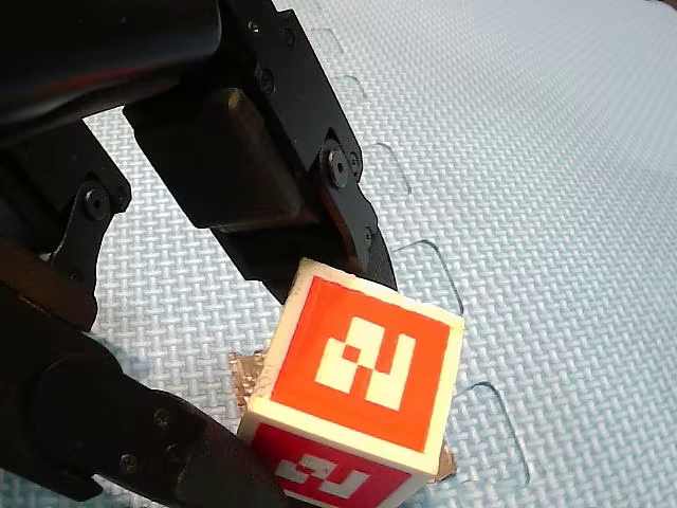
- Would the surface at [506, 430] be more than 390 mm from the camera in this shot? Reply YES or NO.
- NO
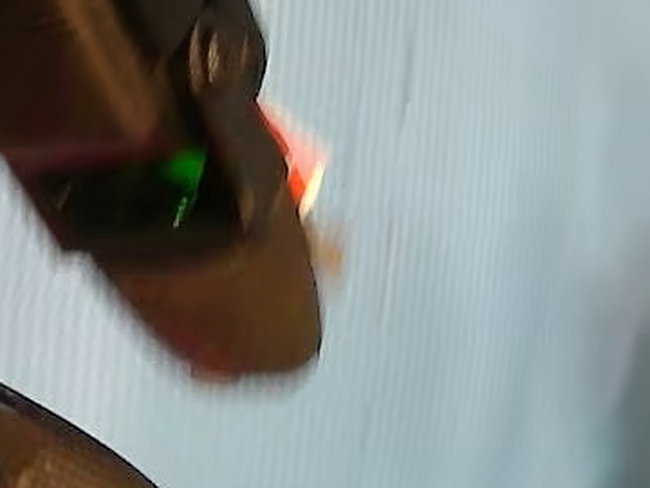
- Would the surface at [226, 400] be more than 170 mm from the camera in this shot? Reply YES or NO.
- YES
